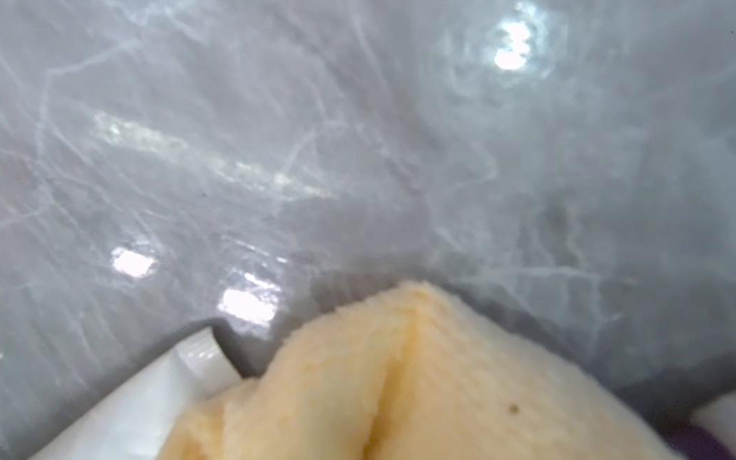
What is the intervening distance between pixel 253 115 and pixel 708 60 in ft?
0.224

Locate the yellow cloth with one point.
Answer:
(470, 447)

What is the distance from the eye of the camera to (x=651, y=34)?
70mm

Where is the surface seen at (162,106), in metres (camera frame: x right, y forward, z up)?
(-0.036, 0.080, 0.020)

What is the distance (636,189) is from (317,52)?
0.054m

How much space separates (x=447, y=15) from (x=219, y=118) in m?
0.040

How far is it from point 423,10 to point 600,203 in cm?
4.0

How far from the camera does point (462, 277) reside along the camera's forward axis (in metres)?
0.085

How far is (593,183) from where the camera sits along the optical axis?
78mm

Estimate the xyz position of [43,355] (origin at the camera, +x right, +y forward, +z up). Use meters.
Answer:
(-0.072, 0.099, -0.026)

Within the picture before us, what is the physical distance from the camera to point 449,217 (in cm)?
8.1

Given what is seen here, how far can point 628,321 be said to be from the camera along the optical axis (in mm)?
84

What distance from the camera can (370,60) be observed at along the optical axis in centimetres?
7.5

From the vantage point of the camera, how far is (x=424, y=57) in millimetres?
74

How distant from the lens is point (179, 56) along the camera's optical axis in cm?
7.7
